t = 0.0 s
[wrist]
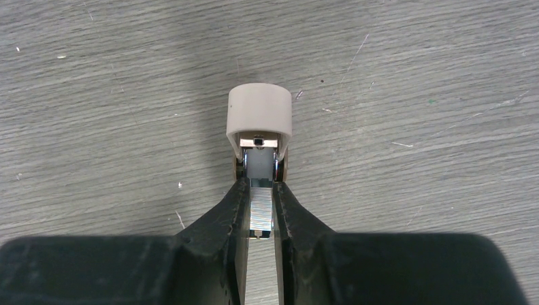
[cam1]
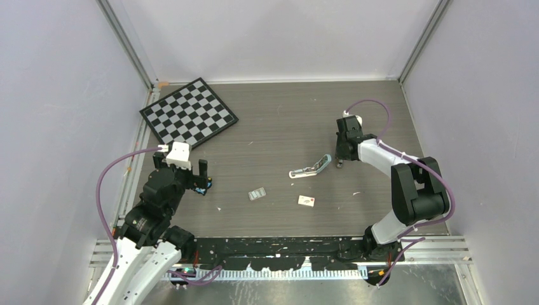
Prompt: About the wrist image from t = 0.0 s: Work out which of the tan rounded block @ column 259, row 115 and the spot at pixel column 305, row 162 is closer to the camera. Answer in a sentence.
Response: For the tan rounded block @ column 259, row 115 versus the spot at pixel column 305, row 162, closer to the camera is the tan rounded block @ column 259, row 115.

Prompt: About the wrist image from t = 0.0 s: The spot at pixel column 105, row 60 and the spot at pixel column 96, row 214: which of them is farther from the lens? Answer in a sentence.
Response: Of the spot at pixel column 105, row 60 and the spot at pixel column 96, row 214, the one farther from the camera is the spot at pixel column 96, row 214.

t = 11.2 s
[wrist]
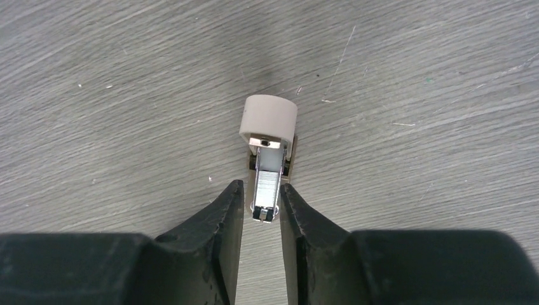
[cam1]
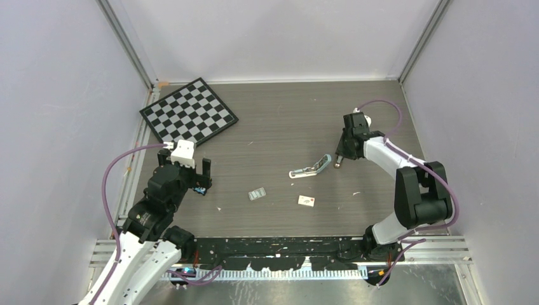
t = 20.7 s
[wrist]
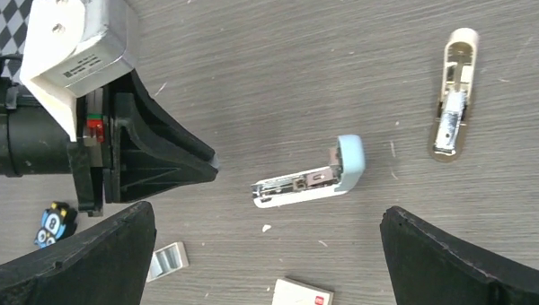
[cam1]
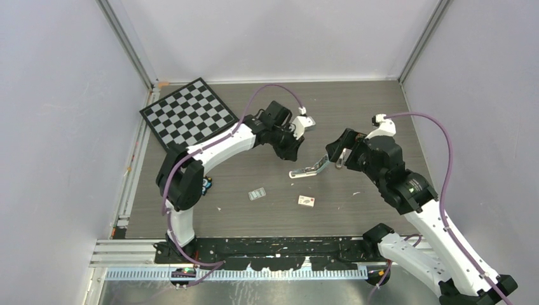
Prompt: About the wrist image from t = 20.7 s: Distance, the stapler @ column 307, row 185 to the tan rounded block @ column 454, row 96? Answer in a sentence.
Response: The estimated distance from the tan rounded block @ column 454, row 96 to the stapler @ column 307, row 185 is 15.0 cm.

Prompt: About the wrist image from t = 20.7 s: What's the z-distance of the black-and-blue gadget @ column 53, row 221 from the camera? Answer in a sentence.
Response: The black-and-blue gadget @ column 53, row 221 appears at a camera distance of 53.8 cm.

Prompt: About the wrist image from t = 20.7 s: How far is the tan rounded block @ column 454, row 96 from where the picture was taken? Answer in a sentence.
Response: The tan rounded block @ column 454, row 96 is at a depth of 33.1 cm.

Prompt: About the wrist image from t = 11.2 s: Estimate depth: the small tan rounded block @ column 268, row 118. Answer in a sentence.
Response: Relative to the camera, the small tan rounded block @ column 268, row 118 sits at a depth of 12.4 cm.

